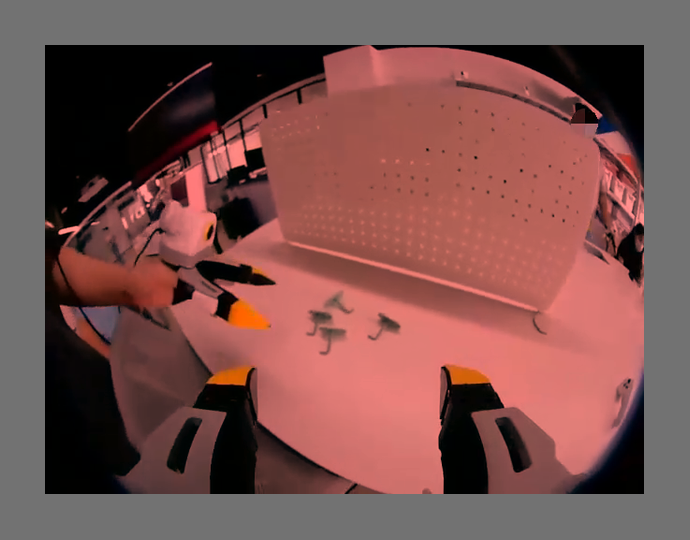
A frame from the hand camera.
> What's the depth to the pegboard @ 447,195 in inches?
Around 10.8 inches.
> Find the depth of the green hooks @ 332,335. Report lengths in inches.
Around 12.4 inches.
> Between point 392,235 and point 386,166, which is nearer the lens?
Point 386,166.
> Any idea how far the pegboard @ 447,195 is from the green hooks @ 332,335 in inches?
Around 11.7 inches.
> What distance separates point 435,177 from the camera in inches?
Around 10.5 inches.
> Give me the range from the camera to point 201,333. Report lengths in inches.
Around 12.9 inches.
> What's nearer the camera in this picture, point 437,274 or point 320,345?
Point 320,345.
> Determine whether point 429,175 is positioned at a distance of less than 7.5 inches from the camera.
No.
